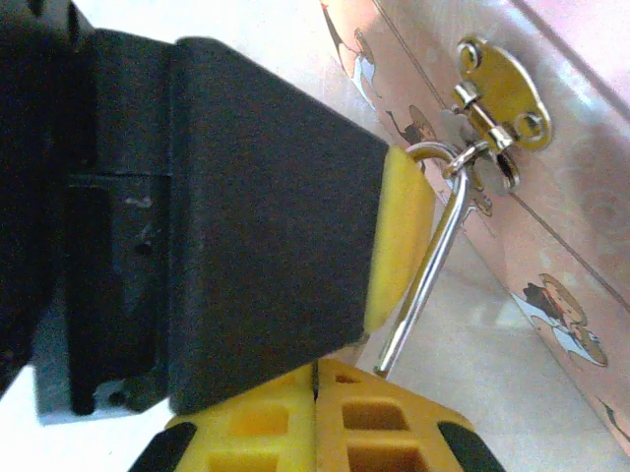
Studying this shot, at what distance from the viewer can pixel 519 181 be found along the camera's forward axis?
80 mm

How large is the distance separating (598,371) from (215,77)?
0.116 meters

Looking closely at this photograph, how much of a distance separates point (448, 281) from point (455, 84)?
0.232 ft

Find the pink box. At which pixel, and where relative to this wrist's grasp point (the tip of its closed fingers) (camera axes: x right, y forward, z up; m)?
(581, 226), offset (0.048, -0.022, 0.037)

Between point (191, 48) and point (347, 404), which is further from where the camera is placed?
point (347, 404)

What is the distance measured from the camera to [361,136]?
0.062m

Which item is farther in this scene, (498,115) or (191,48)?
(498,115)

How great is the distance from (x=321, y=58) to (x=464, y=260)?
100 millimetres

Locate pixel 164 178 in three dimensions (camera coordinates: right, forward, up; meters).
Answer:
(-0.021, 0.056, 0.009)

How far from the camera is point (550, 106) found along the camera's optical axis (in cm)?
6.0

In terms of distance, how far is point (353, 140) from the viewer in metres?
0.061

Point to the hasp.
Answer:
(497, 93)

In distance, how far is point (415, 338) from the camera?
12.9cm

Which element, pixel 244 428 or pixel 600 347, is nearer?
pixel 244 428

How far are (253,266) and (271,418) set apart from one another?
30 millimetres

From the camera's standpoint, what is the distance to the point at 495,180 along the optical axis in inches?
3.55

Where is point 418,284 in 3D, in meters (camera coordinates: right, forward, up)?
(0.024, 0.087, -0.011)

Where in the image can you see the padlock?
[423,266]

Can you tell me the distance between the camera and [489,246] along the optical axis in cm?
12.0

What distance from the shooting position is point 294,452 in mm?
56
